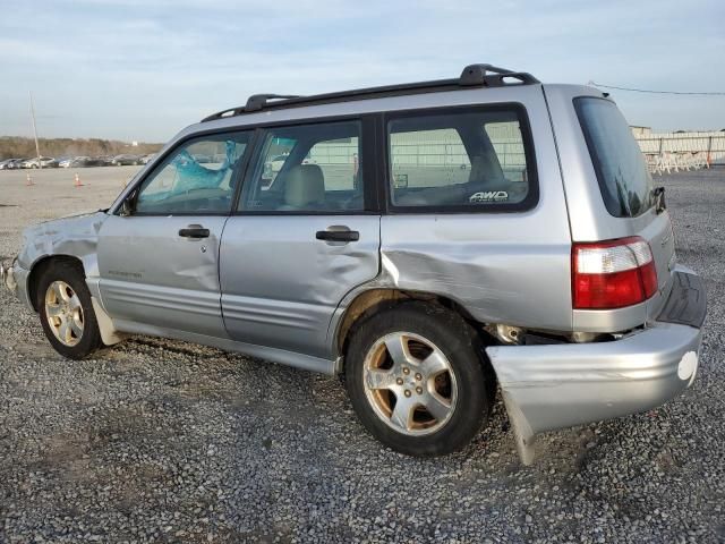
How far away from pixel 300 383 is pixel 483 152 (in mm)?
2002

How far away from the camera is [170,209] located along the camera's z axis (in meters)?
3.94

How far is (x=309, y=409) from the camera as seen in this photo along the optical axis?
3688 mm

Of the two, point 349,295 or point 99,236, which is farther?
point 99,236

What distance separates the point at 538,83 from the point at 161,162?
241 centimetres

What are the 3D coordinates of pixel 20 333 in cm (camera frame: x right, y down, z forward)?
(-296, 53, 531)

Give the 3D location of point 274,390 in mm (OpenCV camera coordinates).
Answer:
(-568, 766, 3965)

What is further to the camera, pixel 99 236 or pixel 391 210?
pixel 99 236

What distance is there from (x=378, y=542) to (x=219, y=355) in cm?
246

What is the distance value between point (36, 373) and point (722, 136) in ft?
145

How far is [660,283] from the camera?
2.92 meters

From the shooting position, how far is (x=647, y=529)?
249 centimetres

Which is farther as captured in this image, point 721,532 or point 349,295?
point 349,295

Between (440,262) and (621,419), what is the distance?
5.02ft

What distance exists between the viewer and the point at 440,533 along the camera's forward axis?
252 cm

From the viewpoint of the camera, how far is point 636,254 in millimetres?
2602

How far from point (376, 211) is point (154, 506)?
170 centimetres

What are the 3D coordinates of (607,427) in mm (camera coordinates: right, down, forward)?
(1341, 852, 3350)

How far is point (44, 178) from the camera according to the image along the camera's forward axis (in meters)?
35.6

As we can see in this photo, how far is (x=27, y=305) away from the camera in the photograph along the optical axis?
15.6ft

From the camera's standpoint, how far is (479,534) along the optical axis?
8.22 ft

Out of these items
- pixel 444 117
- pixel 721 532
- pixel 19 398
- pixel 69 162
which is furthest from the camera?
pixel 69 162

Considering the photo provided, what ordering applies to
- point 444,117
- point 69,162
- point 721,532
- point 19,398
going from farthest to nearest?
point 69,162 → point 19,398 → point 444,117 → point 721,532
